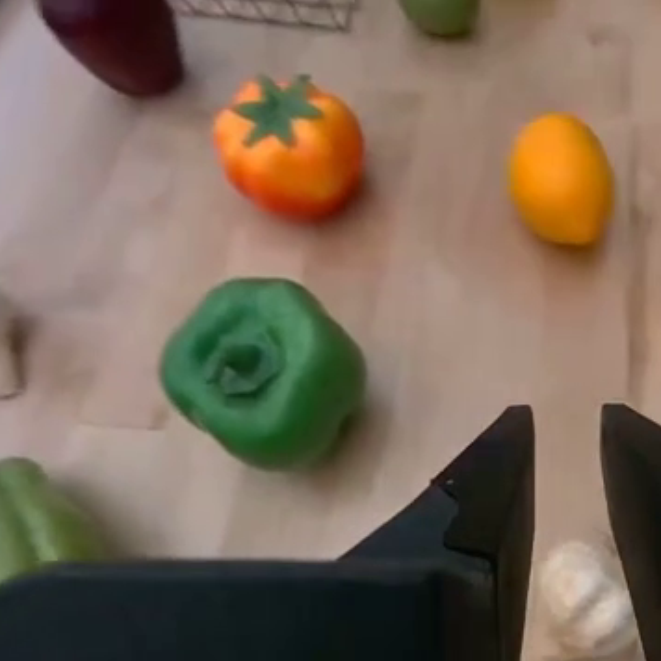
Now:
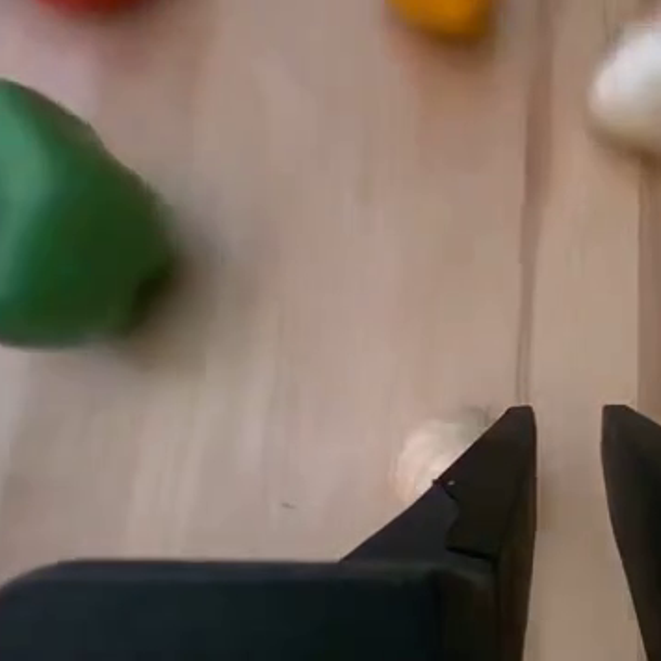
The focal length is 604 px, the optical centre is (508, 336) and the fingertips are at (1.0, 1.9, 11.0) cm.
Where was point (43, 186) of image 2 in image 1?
[311, 352]
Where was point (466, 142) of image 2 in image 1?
[582, 325]
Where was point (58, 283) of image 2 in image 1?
[304, 420]
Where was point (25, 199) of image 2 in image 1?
[299, 361]
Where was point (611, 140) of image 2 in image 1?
out of view
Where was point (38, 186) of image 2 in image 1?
[308, 352]
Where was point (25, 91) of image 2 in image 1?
[299, 288]
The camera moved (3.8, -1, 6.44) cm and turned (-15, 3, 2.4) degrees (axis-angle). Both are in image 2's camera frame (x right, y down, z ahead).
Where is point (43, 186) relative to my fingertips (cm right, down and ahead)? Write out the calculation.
In image 1: (311, 352)
Lens distortion: small
Without the rotation = (311, 352) rotated by (15, -3, -2.4) degrees = (267, 199)
Shift in x = 267 - 43 = 224 px
Pixels from centre = 267 - 508 = -241 px
Depth = (focal length * move right - pixels from centre * move ahead) / shift = (604 * 3.8 - (-241) * 6.44) / 224 = (2295.2 - (-1552.04)) / 224 = 3847.24 / 224 = 17.2 cm
Right of the camera: about -13.4 cm
Down from the camera: about -4.3 cm
From the fingertips = (right, down, depth) - fingertips = (-13.4, -4.3, 17.2) - (1.0, 1.9, 11.0) = (-14.4, -6.2, 6.2) cm
If I closed now, would that point be between the fingertips? no
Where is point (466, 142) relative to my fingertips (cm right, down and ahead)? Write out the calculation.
In image 1: (582, 325)
Lens distortion: small
Without the rotation = (582, 325) rotated by (15, -3, -2.4) degrees = (548, 160)
Shift in x = 548 - 466 = 82 px
Pixels from centre = 548 - 508 = 40 px
Depth = (focal length * move right - pixels from centre * move ahead) / shift = (604 * 3.8 - 40 * 6.44) / 82 = (2295.2 - 257.6) / 82 = 2037.6 / 82 = 24.8 cm
Right of the camera = (x - centre x) * depth / focal length = (466 - 508) * 24.8 / 604 = -1.7 cm
Down from the camera = (y - centre y) * depth / focal length = (142 - 336) * 24.8 / 604 = -8.0 cm
From the fingertips = (right, down, depth) - fingertips = (-1.7, -8.0, 24.8) - (1.0, 1.9, 11.0) = (-2.7, -9.9, 13.8) cm
If I closed now, would that point be between the fingertips? no
